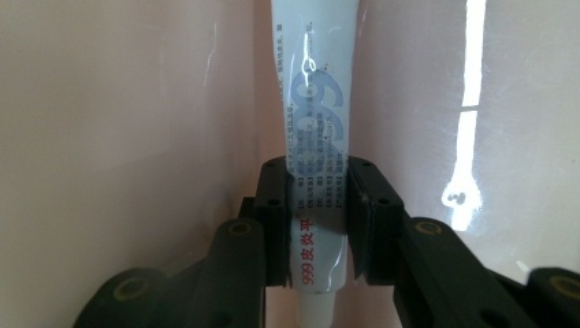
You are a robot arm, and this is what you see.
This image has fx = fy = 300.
Depth to the spot at pixel x=486, y=15, please.
approximately 10.4 cm
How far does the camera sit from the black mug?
black mug not found
